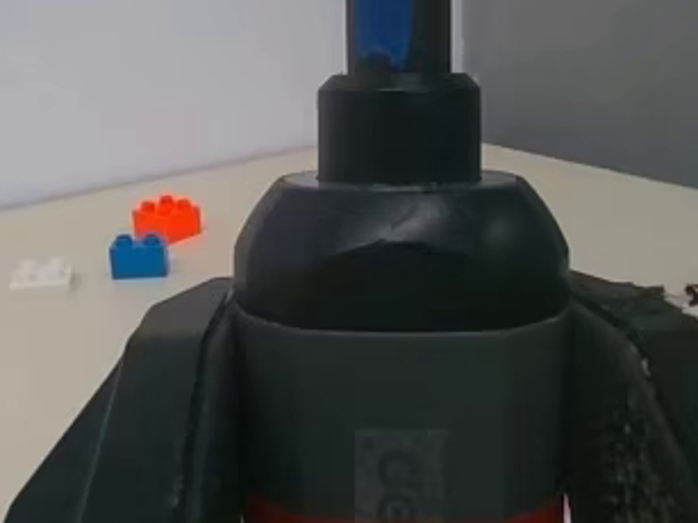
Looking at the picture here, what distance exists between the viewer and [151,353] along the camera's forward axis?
8.0cm

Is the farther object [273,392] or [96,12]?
[96,12]

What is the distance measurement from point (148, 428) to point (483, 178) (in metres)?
0.042

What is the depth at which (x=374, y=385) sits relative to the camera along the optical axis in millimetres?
80

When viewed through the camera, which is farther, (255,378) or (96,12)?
(96,12)

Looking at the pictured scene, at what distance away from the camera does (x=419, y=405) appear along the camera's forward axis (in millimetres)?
80

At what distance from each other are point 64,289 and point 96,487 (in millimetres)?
444

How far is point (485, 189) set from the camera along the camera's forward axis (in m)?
0.085

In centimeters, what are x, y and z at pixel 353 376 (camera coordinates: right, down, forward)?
(0.0, 1.0, 8.0)

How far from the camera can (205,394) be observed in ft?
0.247

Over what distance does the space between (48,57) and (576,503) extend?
626mm

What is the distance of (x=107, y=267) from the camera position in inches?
20.58

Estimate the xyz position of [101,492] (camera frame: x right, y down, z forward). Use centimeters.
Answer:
(-1.8, 1.7, 6.6)

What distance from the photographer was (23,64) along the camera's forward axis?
0.631m

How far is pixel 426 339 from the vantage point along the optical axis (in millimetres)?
79

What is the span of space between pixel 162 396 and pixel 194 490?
11mm

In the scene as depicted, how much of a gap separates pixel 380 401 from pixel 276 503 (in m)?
0.016

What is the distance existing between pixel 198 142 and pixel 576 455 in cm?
66.8

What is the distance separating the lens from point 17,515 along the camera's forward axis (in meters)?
0.066

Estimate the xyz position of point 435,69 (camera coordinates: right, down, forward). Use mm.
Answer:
(8, -18, 85)
